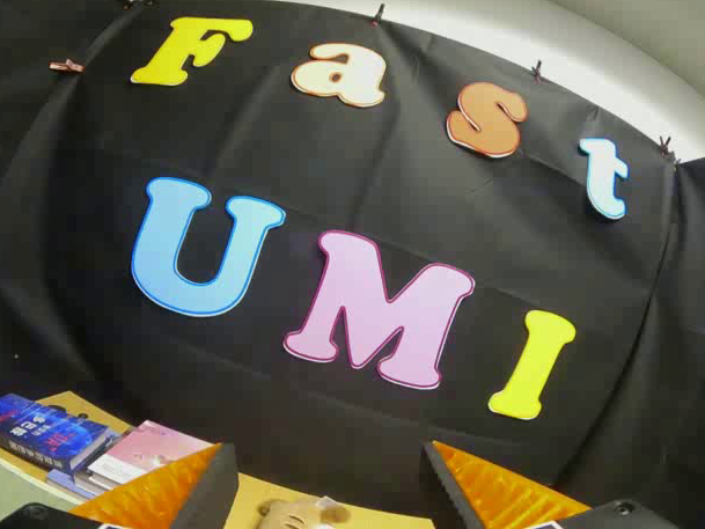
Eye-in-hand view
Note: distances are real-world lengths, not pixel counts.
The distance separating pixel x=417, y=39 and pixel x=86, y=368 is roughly 56.0 in.
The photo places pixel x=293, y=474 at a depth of 29.8 in.
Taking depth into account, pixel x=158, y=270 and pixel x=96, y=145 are 19.4 in apart.
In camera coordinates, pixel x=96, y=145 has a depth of 33.7 in.
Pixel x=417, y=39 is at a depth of 36.5 in.
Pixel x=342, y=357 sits 31.5 in from the camera.
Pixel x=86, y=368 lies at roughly 32.4 in from the camera.
